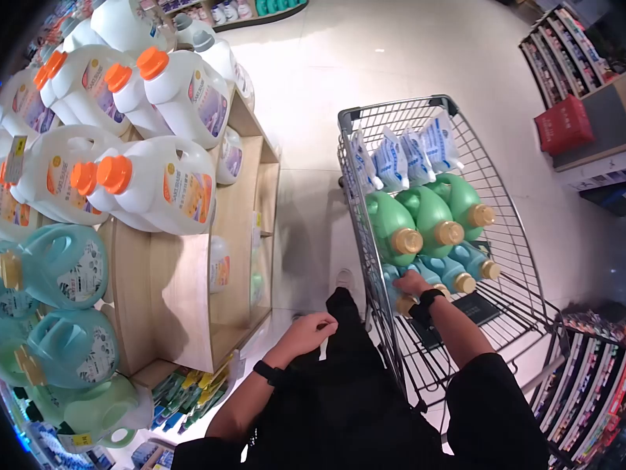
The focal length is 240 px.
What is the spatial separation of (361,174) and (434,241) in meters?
0.274

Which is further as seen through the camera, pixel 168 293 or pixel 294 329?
pixel 168 293

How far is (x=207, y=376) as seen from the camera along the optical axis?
574 millimetres

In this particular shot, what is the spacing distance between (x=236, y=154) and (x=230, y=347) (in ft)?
2.216

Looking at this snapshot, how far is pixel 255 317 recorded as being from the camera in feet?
3.399

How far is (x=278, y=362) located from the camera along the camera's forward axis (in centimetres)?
37.4

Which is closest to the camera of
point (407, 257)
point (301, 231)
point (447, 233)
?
point (447, 233)

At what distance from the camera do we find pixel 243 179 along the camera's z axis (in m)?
0.923

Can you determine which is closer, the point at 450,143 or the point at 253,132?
the point at 450,143

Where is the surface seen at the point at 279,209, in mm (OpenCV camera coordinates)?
(-189, -146, 1355)

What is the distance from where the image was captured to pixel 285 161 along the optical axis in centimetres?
135.4

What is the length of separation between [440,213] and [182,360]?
2.679 ft

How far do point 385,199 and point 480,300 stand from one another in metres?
0.464

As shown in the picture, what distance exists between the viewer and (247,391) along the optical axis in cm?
32.6

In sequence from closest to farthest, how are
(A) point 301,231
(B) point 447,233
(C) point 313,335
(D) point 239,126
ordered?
(C) point 313,335 → (B) point 447,233 → (D) point 239,126 → (A) point 301,231

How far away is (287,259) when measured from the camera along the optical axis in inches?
53.23

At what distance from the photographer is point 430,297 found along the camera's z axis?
1.539ft

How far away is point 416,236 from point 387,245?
3.43 inches

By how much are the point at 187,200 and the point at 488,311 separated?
838mm

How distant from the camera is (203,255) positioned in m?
0.547

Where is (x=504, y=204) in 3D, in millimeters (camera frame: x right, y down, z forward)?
(526, -93, 505)

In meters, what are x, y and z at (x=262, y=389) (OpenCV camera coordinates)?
(-0.091, 0.258, 0.339)

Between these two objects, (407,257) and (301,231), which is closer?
(407,257)
